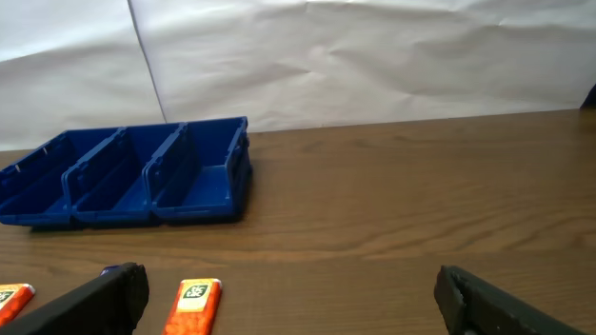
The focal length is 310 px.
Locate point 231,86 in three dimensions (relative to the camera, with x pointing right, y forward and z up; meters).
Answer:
(-0.119, 0.560, 0.146)

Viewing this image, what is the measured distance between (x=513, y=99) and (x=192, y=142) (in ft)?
1.876

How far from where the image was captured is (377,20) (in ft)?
1.654

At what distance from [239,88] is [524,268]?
1.573 ft

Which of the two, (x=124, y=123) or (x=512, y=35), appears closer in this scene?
(x=512, y=35)

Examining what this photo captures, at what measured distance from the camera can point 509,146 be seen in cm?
49.8

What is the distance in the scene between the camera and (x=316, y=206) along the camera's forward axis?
40.1 centimetres

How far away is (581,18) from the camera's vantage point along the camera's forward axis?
508mm

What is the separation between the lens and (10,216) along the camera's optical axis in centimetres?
37.4

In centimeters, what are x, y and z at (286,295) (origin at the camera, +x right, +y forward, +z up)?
(-1.1, 28.8, -11.9)

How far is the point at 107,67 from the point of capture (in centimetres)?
54.7

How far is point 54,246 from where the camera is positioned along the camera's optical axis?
371 millimetres

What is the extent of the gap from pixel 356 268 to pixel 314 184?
16.1 cm

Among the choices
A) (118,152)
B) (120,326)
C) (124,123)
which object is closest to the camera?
(120,326)

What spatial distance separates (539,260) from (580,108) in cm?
45.6

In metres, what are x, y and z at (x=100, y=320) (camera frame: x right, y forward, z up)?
(-0.046, 0.072, -0.036)

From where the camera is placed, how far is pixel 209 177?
0.481 meters

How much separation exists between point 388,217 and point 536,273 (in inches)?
5.77

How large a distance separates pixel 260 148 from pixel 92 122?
34.0 centimetres

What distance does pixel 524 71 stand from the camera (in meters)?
0.548

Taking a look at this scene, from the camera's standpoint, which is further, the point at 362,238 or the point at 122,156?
the point at 122,156

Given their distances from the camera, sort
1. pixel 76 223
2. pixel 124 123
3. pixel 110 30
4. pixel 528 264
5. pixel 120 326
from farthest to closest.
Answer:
pixel 124 123 > pixel 110 30 > pixel 76 223 > pixel 528 264 > pixel 120 326
